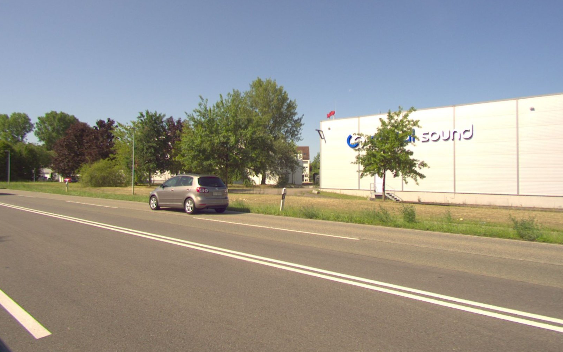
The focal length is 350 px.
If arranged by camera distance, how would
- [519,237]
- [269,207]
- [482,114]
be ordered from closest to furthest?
[519,237], [269,207], [482,114]

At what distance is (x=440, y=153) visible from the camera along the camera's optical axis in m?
35.2

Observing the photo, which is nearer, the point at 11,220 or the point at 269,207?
the point at 11,220

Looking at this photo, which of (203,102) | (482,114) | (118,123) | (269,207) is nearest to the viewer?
(269,207)

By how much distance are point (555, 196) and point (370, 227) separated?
27358 mm

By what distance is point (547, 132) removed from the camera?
30072 millimetres

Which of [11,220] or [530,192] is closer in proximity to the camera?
[11,220]

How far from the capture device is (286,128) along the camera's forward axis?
54462 millimetres

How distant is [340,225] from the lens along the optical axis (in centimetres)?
1118

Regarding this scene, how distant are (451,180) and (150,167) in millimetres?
30504

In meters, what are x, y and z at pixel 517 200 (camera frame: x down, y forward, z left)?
(2.05, 31.32, -20.45)

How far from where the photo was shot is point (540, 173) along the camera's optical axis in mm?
30380

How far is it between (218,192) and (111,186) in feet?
103

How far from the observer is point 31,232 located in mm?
8565

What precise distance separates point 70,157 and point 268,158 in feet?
137

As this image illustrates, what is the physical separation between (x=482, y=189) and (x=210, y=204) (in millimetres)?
29378

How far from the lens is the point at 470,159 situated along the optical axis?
33.6 m

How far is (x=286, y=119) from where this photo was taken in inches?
2155

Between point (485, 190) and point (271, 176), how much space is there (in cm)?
3634

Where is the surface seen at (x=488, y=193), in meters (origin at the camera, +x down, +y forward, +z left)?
(1.57, 32.59, -18.79)

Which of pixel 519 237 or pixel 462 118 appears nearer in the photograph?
pixel 519 237

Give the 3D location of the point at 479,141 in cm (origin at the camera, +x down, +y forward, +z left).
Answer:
(-315, 3314, -1835)

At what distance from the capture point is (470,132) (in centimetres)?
3344
